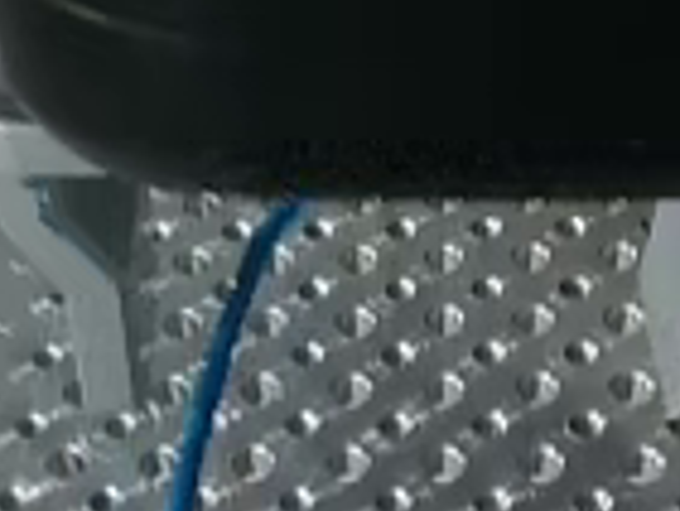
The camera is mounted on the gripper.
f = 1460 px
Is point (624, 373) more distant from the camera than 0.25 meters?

yep

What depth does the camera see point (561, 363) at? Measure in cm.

31.7 centimeters from the camera.

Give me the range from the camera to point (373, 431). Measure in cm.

30.5 centimeters, roughly.

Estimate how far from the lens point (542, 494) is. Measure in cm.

About 29.5 centimeters.

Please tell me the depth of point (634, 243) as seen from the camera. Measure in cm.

Point (634, 243) sits about 34.1 centimeters away.

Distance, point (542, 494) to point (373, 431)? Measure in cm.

The distance is about 3.7 centimeters.

